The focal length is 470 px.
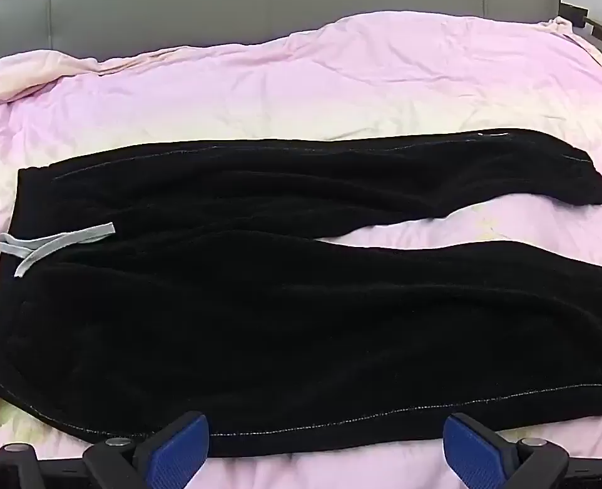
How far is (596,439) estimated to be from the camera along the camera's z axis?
355 millimetres

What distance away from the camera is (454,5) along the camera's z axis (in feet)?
4.150

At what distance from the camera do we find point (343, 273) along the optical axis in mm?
512

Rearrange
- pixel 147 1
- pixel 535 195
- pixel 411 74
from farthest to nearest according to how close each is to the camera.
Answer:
pixel 147 1
pixel 411 74
pixel 535 195

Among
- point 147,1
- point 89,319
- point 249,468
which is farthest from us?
point 147,1

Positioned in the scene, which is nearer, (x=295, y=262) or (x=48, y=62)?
(x=295, y=262)

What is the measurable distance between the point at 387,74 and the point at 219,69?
14.22 inches

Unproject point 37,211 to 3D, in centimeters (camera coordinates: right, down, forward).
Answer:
(-37.5, -5.9, 59.4)

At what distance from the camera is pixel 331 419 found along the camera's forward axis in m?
0.382

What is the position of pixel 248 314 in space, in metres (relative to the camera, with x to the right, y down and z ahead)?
(-0.054, 0.071, 0.476)

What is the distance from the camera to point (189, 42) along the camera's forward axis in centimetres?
121.6

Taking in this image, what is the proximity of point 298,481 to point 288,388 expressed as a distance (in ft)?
0.293

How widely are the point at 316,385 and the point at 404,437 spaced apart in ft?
0.303

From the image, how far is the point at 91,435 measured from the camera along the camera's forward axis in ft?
1.199

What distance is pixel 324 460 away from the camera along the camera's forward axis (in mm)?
359

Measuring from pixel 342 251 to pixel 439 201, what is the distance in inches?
7.36

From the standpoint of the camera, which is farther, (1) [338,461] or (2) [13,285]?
(2) [13,285]

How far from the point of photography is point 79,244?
0.551 m

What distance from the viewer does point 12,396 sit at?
37.8 centimetres

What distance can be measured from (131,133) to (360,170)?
412 millimetres

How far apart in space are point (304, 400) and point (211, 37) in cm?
112.6

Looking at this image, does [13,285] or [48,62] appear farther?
[48,62]

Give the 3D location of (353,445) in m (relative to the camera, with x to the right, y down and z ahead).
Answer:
(0.044, 0.167, 0.365)
